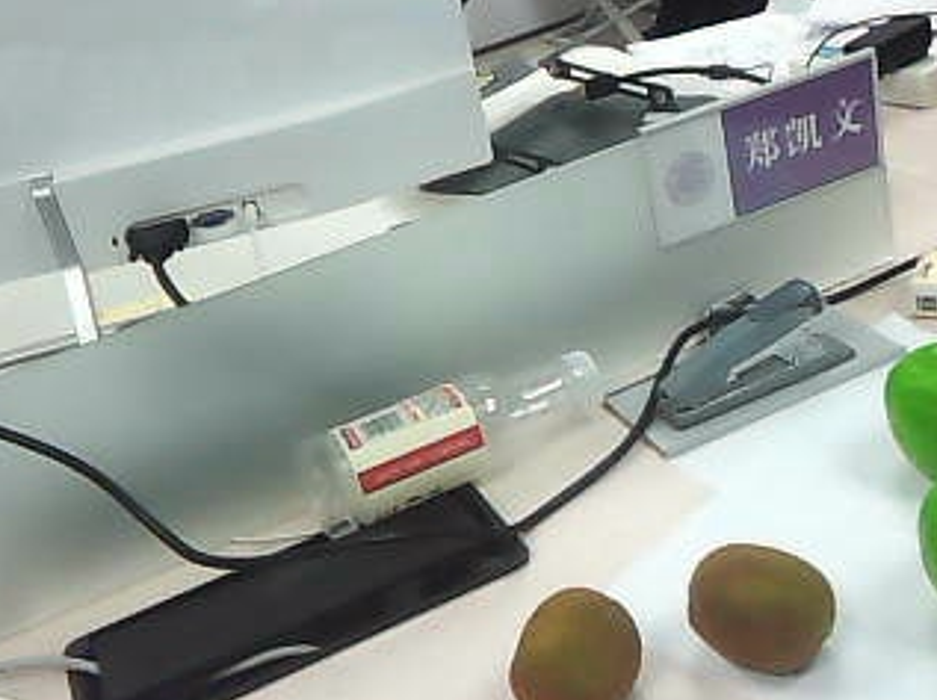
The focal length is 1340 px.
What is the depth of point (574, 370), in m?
0.87
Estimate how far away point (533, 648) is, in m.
0.64
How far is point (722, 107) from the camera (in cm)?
88.3
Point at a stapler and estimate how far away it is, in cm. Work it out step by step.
Location: (769, 352)
Endpoints: (661, 399), (809, 325)
Apparent size = √((809 - 661)² + (399 - 325)²) = 165 px
Actual size ≈ 11.2 cm
Distance = focal length × actual size / apparent size = 1340 × 11.2 / 165 = 91.0 cm
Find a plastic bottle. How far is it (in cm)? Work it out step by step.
Location: (447, 435)
Endpoints: (321, 486), (598, 375)
Apparent size = √((598 - 321)² + (486 - 375)²) = 298 px
Actual size ≈ 19.5 cm
Distance = focal length × actual size / apparent size = 1340 × 19.5 / 298 = 87.7 cm
